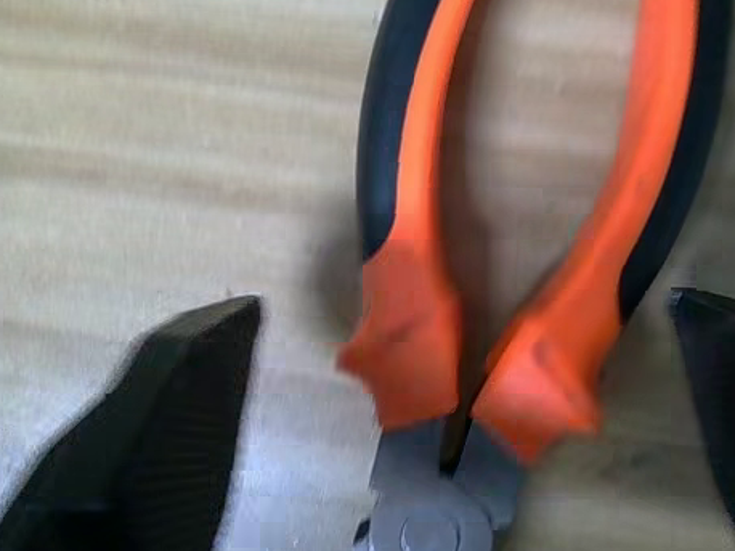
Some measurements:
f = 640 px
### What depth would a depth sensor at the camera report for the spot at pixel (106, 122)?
approx. 0.122 m

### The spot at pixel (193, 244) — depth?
approx. 0.119 m

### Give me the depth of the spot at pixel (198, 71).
approx. 0.120 m

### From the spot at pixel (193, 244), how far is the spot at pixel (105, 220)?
approx. 0.018 m

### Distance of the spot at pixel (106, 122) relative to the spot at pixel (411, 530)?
approx. 0.092 m

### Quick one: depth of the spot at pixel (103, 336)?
approx. 0.121 m

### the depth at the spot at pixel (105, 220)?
approx. 0.121 m

